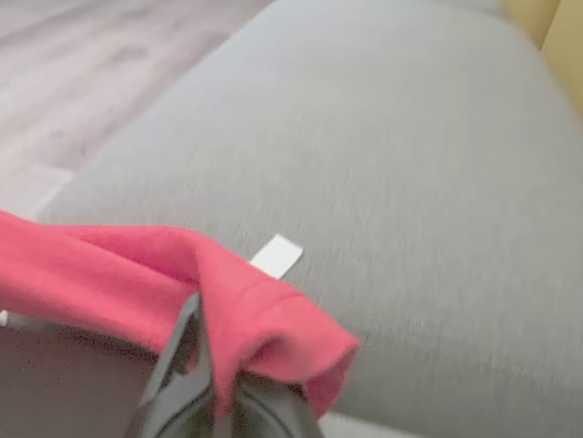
- How much distance separates the camera from the spot at pixel (137, 21)? Report lengths in centimetres. Answer in JSON.
- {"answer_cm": 213.0}
- Report the depth value at the grey sofa seat at pixel (415, 155). Report lengths in centimetres. Answer in JSON.
- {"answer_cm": 53.6}
- What is the depth value of the spot at pixel (338, 65)? Report lengths in centimetres. Answer in JSON.
- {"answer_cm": 73.1}
- The spot at pixel (357, 266) or the spot at pixel (36, 125), which one's closer? Answer in JSON.
- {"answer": "spot at pixel (357, 266)"}
- distance from the spot at pixel (338, 65) to the grey sofa seat at pixel (415, 155)? Report lengths in centimetres. Answer in JSON.
- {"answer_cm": 24.6}
- How far into the scene is the spot at pixel (391, 113), counting from the camera? Report lengths in centimetres. Answer in JSON.
- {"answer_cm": 61.1}
